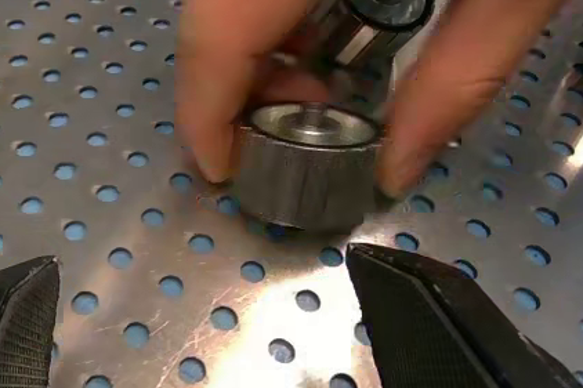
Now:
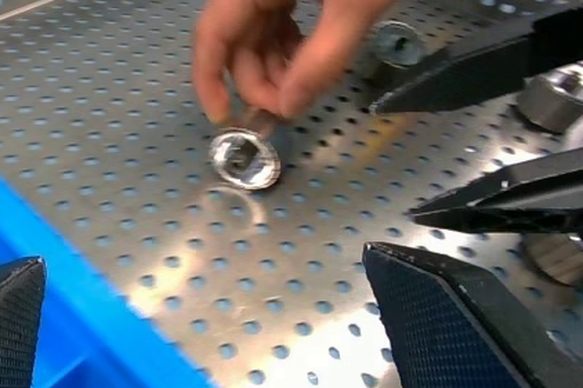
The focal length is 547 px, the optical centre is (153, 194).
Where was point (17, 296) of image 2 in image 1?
on the gripper
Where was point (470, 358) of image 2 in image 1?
on the gripper
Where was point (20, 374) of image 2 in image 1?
on the gripper
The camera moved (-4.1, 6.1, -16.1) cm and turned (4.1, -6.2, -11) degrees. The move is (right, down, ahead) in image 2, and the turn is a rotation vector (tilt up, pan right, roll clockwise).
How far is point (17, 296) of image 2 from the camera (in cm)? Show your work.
Match in image 1: it moves with the camera, so can't triangulate
Depth ≈ 9.0 cm
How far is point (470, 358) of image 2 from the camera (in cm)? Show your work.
Match in image 1: it moves with the camera, so can't triangulate
Depth ≈ 7.2 cm
